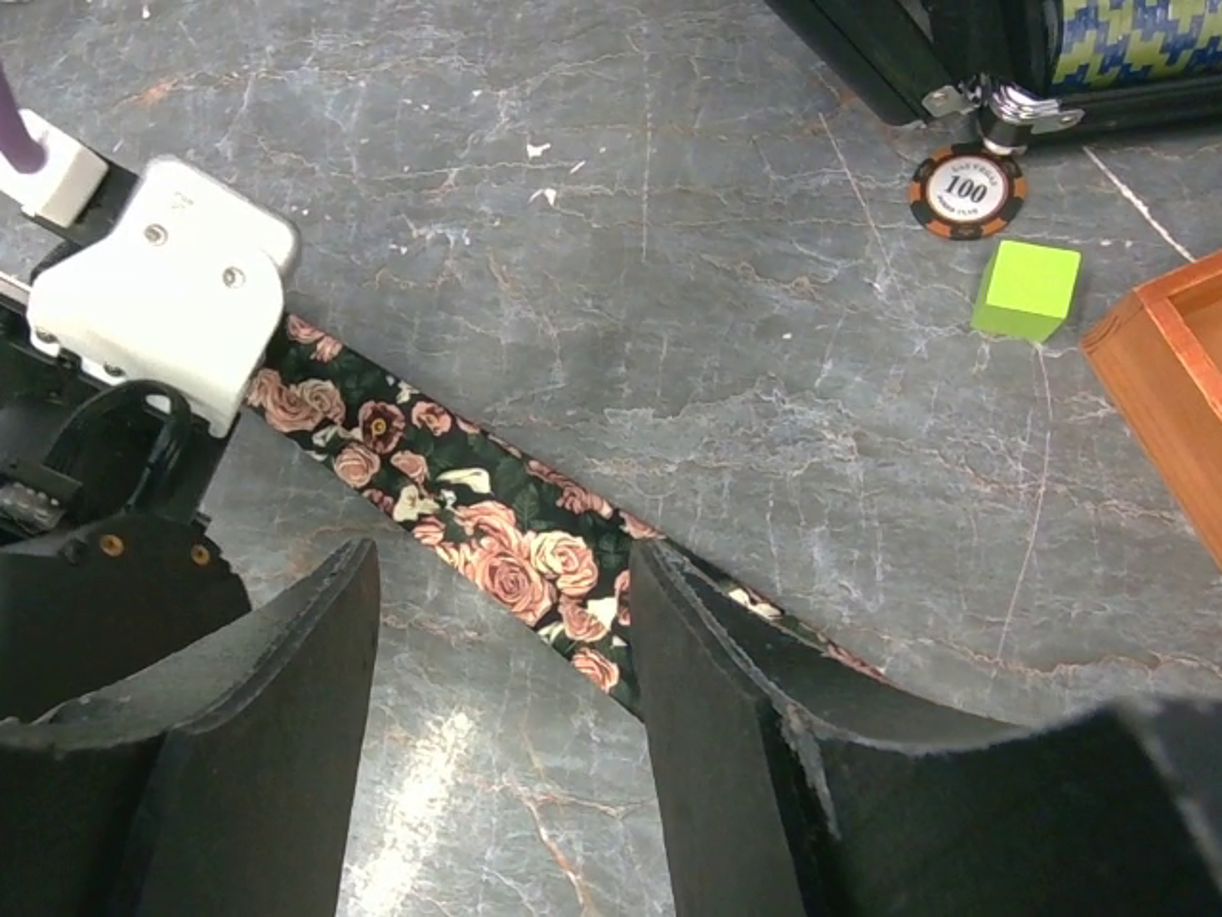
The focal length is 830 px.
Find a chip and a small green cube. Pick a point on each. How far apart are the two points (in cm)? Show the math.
Chip: at (969, 186), depth ≈ 31.2 cm
Small green cube: at (1030, 281), depth ≈ 27.8 cm
Gap across the image ≈ 4.4 cm
Depth gap = 31.2 − 27.8 = 3.4 cm
Distance = √(gap across the image² + depth gap²) = √(4.4² + 3.4²) = 5.6 cm
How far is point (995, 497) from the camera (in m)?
0.289
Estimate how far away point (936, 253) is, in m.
0.313
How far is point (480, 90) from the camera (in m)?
0.390
